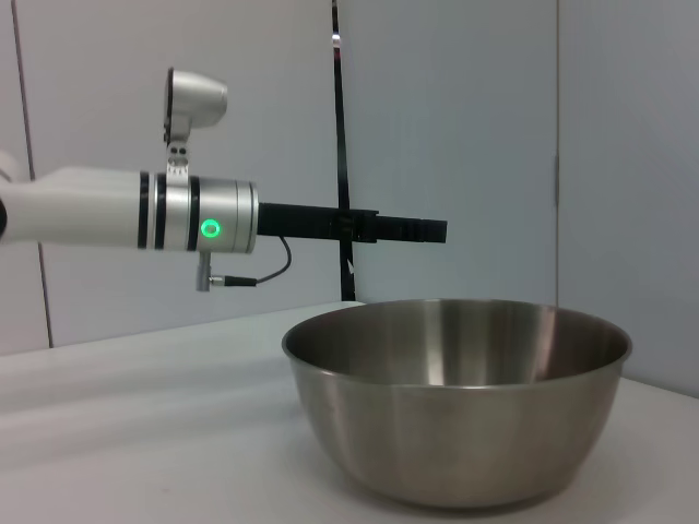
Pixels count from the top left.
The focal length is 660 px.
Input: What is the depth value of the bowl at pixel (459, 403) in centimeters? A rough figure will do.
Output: 35
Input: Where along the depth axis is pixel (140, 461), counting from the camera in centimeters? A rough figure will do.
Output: 48
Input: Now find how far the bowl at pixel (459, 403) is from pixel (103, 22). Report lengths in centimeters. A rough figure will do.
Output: 65
